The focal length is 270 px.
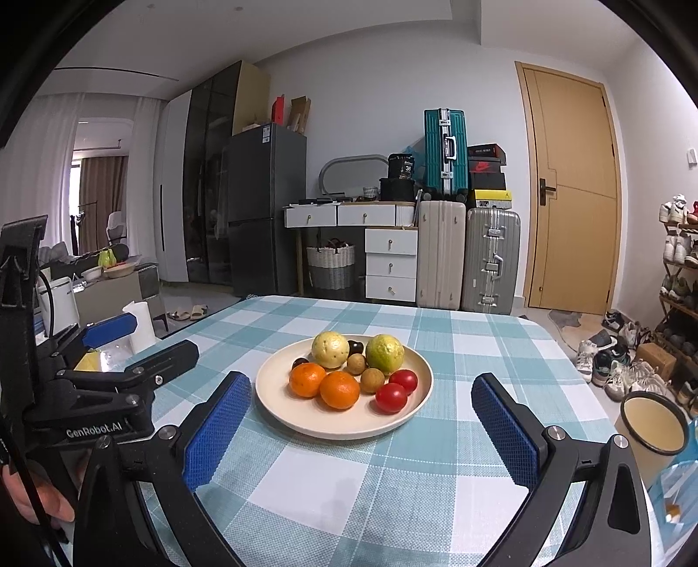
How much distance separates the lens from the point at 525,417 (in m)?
0.07

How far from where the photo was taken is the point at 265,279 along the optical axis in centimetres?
219.7

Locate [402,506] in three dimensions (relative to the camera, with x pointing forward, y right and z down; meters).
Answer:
(0.155, 0.031, 0.152)

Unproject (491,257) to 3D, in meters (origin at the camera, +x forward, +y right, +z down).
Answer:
(1.791, 0.954, -0.329)

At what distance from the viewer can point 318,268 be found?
6.876ft

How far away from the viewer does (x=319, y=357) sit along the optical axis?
12.81 inches

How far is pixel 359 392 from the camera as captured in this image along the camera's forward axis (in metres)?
0.29

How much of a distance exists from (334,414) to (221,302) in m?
2.33

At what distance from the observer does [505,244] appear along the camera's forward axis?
172.9cm

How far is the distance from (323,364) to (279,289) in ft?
6.54

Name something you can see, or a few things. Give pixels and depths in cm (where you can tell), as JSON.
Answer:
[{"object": "checked tabletop", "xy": [463, 345], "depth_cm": 41.2}, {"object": "green guava", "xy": [385, 352], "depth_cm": 31.1}, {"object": "plate", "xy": [279, 412]}, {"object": "yellow guava", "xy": [330, 348], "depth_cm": 32.4}]

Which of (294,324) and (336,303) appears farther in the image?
(336,303)

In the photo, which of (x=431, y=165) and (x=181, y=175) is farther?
(x=181, y=175)

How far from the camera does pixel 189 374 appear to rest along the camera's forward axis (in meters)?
0.31

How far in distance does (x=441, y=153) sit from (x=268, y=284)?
1744 millimetres

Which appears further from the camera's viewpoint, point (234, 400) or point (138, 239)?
point (138, 239)

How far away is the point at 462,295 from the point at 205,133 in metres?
3.08

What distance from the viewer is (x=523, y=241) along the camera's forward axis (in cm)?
202.3
